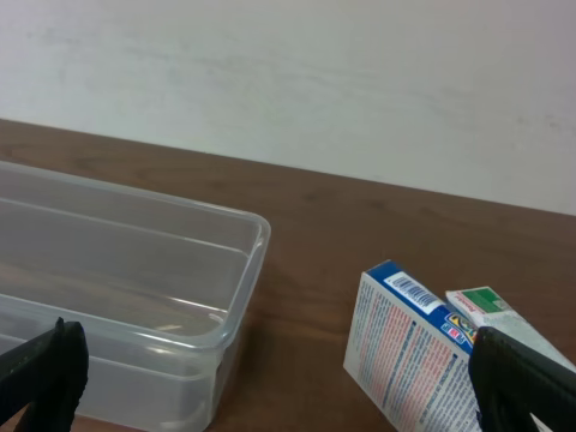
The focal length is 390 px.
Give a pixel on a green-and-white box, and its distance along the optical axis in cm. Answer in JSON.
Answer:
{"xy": [487, 305], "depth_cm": 33.7}

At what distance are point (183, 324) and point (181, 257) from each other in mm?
55

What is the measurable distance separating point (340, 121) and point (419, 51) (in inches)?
5.42

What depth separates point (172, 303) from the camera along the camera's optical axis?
325mm

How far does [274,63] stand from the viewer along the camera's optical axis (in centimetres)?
54.1

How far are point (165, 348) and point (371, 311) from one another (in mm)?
128

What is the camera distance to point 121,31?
0.542 m

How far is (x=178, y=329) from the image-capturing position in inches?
11.92

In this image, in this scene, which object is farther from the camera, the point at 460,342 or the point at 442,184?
the point at 442,184

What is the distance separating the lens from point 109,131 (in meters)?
0.618

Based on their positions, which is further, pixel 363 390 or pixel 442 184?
pixel 442 184

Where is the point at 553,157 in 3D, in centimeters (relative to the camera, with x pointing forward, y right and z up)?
(56.2, 37.9, 8.3)

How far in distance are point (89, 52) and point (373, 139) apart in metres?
0.439

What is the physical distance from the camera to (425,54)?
516 millimetres

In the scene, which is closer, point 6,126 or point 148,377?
point 148,377

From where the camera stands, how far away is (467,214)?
55.8 cm

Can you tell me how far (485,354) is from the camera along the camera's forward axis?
91 mm

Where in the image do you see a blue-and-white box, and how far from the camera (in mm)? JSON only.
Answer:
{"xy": [413, 353], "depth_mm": 224}

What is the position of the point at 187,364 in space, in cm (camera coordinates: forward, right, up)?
(18.8, -4.9, -7.2)
